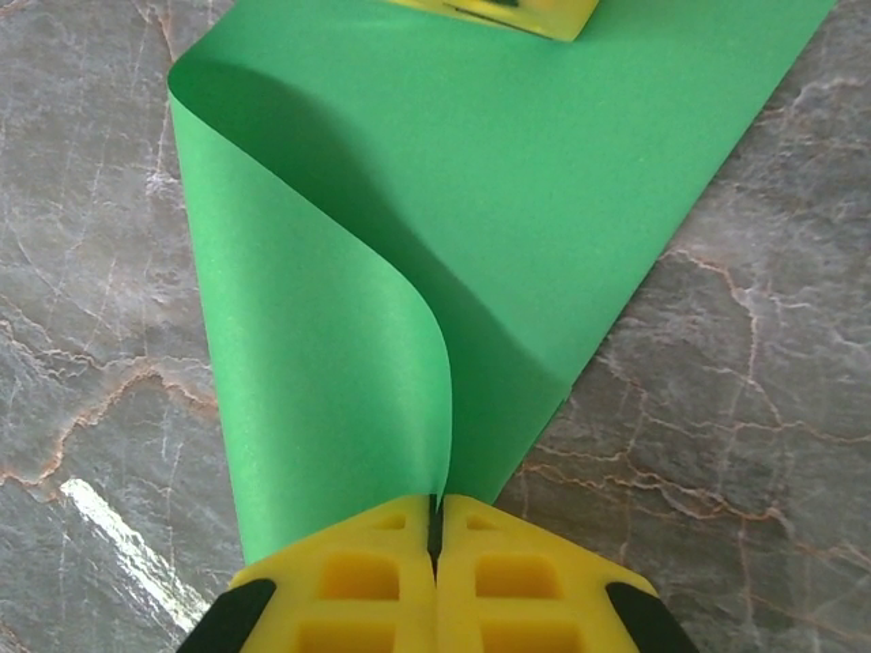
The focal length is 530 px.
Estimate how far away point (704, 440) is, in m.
0.083
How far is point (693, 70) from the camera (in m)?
0.080
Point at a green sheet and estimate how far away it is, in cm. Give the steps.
Pixel: (433, 200)
Edges: (500, 30), (500, 489)
Apparent span = 489 - 30 = 459 px
True span: about 7.8 cm
Depth = focal length * true span / apparent span = 530 * 7.8 / 459 = 9.0 cm
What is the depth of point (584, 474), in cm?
8.8
